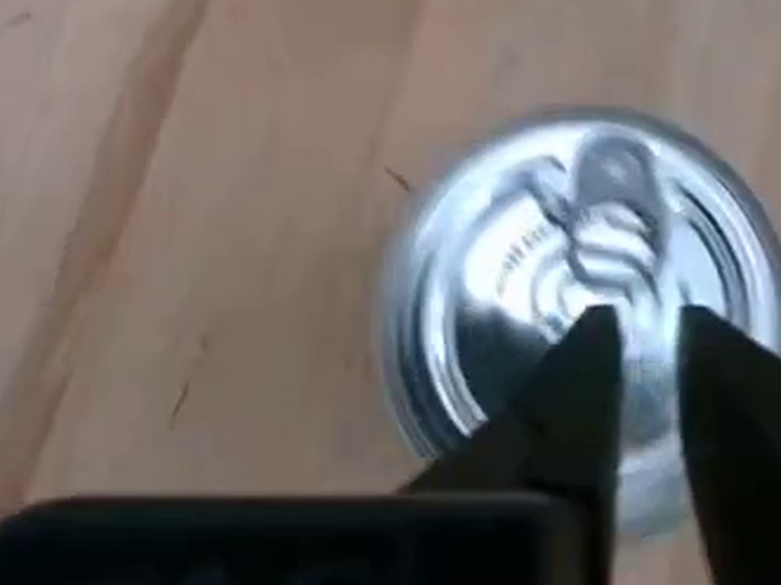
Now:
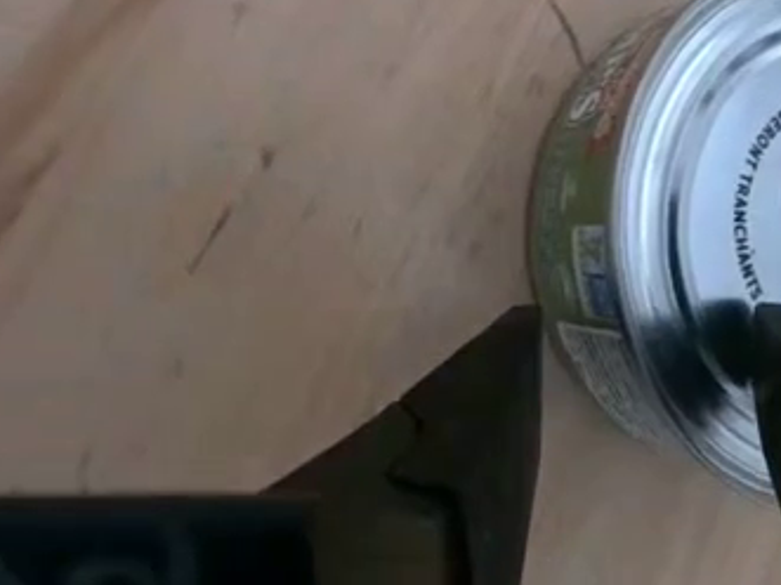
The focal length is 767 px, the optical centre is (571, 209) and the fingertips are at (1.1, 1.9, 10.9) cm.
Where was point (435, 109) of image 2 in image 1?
[317, 274]
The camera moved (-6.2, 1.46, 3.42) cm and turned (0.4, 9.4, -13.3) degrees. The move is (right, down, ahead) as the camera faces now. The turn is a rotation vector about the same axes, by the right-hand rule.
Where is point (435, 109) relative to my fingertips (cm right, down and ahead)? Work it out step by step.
In image 1: (317, 274)
Lens distortion: small
Corrected for the turn = (317, 274) rotated by (-0.4, -9.4, 13.3) degrees = (159, 204)
Parallax in x = 159 - 435 = -276 px
Pixels from centre = 159 - 571 = -412 px
Depth = (focal length * move right - pixels from centre * move ahead) / parallax = (767 * (-6.2) - (-412) * 3.42) / (-276) = (-4755.4 - (-1409.04)) / (-276) = -3346.36 / (-276) = 12.1 cm
Right of the camera = (x - centre x) * depth / focal length = (435 - 571) * 12.1 / 767 = -2.1 cm
Down from the camera = (y - centre y) * depth / focal length = (109 - 209) * 12.1 / 767 = -1.6 cm
From the fingertips = (right, down, depth) - fingertips = (-2.1, -1.6, 12.1) - (1.1, 1.9, 10.9) = (-3.2, -3.5, 1.2) cm
Is that point where the fingertips would close? no
